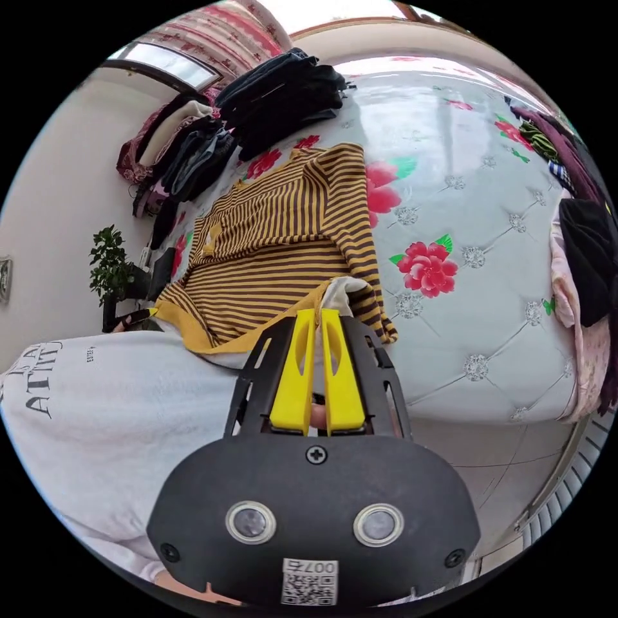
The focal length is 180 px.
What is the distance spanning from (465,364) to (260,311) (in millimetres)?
342

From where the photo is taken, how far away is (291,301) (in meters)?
0.30

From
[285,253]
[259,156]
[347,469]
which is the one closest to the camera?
[347,469]

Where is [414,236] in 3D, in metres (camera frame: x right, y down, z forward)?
(0.152, -0.115, 0.224)

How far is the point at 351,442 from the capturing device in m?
0.05

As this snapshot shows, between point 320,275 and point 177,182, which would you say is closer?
point 320,275

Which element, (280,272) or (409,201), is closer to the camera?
(409,201)

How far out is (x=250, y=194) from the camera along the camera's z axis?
0.43 metres

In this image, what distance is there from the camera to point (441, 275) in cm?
20.2

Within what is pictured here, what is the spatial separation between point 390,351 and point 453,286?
0.12 metres

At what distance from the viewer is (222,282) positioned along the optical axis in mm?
424

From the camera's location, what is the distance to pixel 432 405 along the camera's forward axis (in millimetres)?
188

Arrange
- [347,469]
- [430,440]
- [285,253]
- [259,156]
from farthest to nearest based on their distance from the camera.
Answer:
[259,156]
[285,253]
[430,440]
[347,469]

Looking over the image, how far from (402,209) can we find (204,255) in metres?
0.51

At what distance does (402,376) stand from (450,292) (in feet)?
0.42

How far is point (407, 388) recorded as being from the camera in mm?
207

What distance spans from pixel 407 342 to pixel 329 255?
17.7cm

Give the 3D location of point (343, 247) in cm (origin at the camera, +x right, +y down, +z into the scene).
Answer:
(4.8, -9.8, 24.9)

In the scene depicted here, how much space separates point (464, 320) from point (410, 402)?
0.13 metres

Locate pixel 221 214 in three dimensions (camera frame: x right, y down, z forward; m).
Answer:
(-0.282, -0.319, 0.482)

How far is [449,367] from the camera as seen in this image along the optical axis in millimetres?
184

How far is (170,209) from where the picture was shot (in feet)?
2.70
